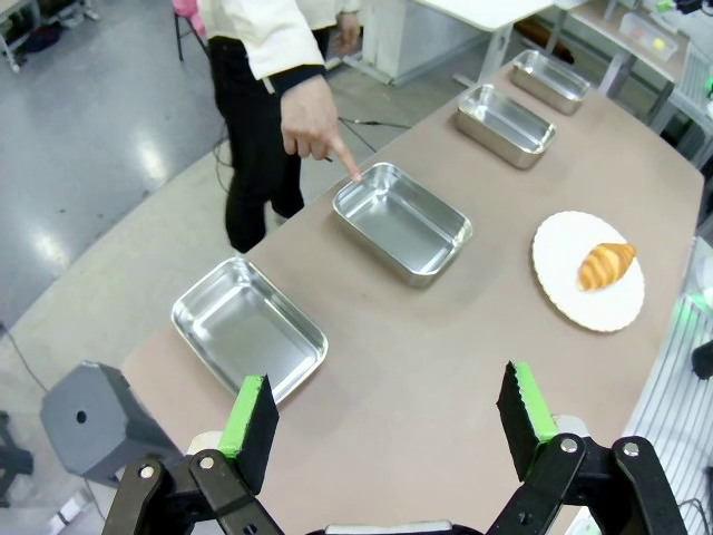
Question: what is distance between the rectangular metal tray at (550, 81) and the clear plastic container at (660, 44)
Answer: 1012 mm.

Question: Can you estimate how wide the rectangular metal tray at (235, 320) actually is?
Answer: 182 mm.

